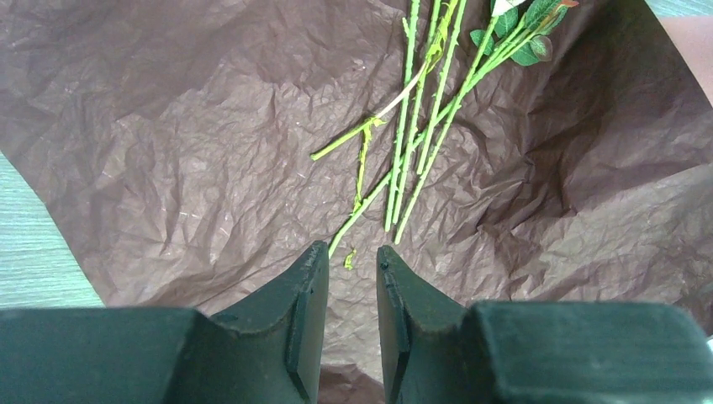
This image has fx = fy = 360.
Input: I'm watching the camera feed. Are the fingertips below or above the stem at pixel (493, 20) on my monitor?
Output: In the photo, the fingertips are below the stem at pixel (493, 20).
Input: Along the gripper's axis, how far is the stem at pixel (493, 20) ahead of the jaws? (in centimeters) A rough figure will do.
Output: 24 centimeters from the fingertips.
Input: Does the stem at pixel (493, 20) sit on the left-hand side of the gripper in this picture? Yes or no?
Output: no
